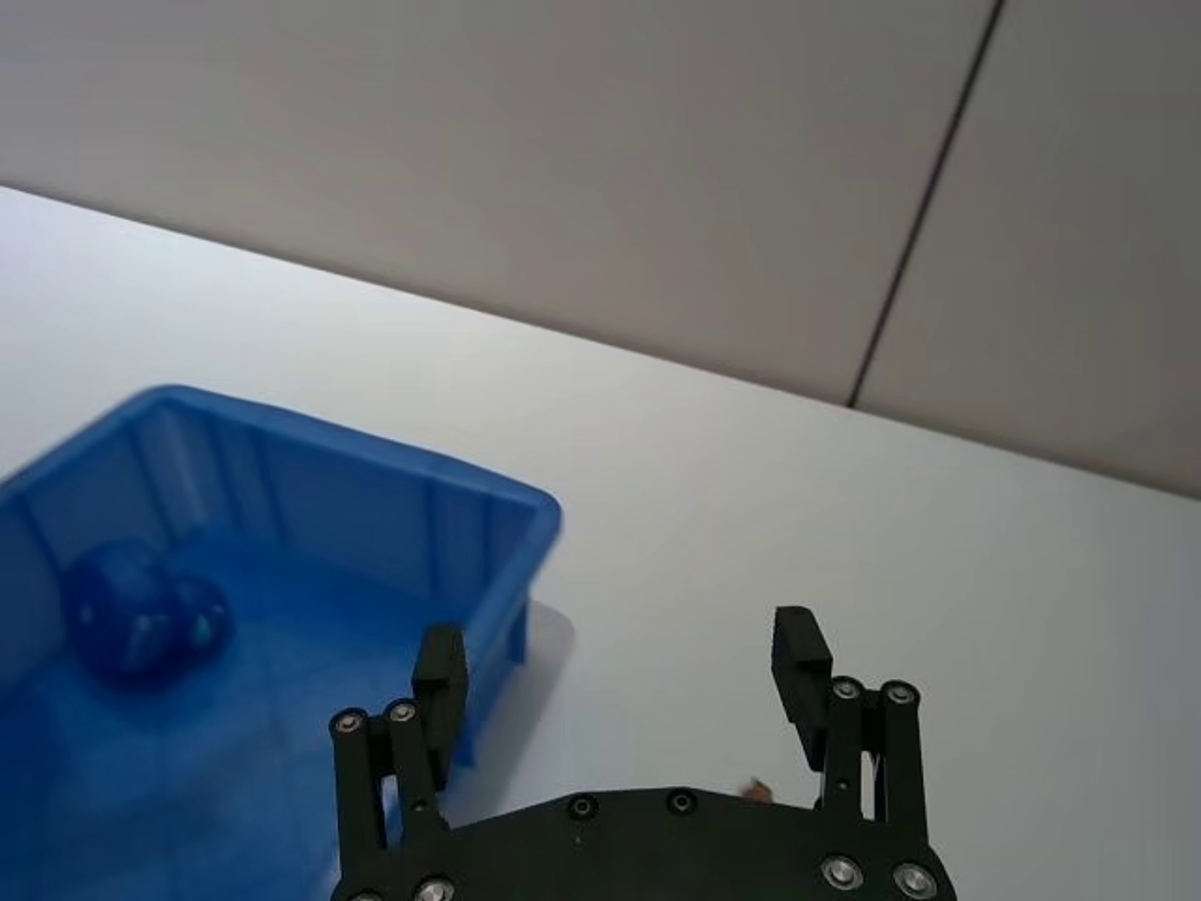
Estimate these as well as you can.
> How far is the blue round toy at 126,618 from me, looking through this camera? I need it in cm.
25.3 cm
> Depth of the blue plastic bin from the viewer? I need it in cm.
31.4 cm
